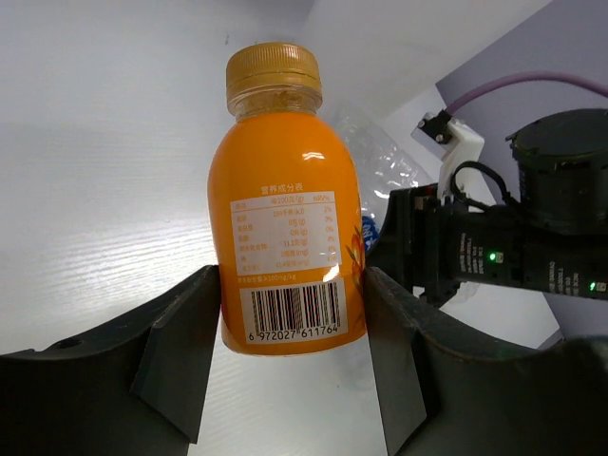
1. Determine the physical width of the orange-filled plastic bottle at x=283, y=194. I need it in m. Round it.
about 0.06 meters
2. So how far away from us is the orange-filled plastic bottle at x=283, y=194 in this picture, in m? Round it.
about 0.13 meters
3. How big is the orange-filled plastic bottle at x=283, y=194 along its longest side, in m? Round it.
about 0.11 meters
